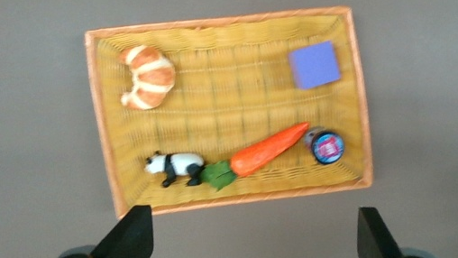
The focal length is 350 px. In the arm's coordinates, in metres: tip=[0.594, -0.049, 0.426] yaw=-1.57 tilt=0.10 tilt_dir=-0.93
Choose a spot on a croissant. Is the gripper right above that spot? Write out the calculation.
Croissant: at (152, 69)
Spot straight below the gripper: (250, 127)
Offset right in the image ≈ -0.144 m
Offset up in the image ≈ 0.095 m
Image right, in the arm's axes = (cos(yaw), sin(yaw)) = (cos(-1.57), sin(-1.57)) = (0.001, -1.000)
Image up, in the arm's axes = (-sin(yaw), cos(yaw)) = (1.000, 0.001)
Move = offset right × image right + offset up × image up = -0.144 × (0.001, -1.000) + 0.095 × (1.000, 0.001) = (0.095, 0.144) m
Goal = tip + move = (0.594, -0.049) + (0.095, 0.144) = (0.689, 0.095) m
Length of the move = √(0.095² + 0.144²) = 0.173 m
Lined up (within 0.02 m)? 0.173 ≥ 0.02, so no
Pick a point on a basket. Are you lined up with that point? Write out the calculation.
Basket: at (234, 96)
Spot straight below the gripper: (250, 127)
Offset right in the image ≈ -0.025 m
Offset up in the image ≈ 0.053 m
Image right, in the arm's axes = (cos(yaw), sin(yaw)) = (cos(-1.57), sin(-1.57)) = (0.001, -1.000)
Image up, in the arm's axes = (-sin(yaw), cos(yaw)) = (1.000, 0.001)
Move = offset right × image right + offset up × image up = -0.025 × (0.001, -1.000) + 0.053 × (1.000, 0.001) = (0.053, 0.025) m
Goal = tip + move = (0.594, -0.049) + (0.053, 0.025) = (0.647, -0.024) m
Length of the move = √(0.053² + 0.025²) = 0.059 m
Lined up (within 0.02 m)? 0.059 ≥ 0.02, so no
